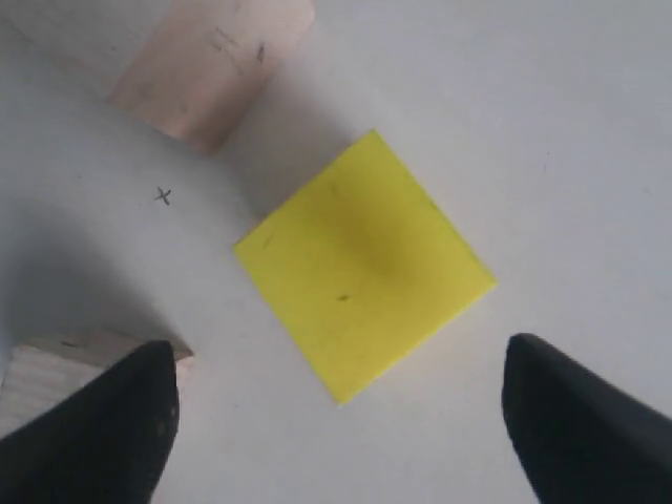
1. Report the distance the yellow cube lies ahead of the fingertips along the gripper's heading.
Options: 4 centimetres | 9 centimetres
4 centimetres
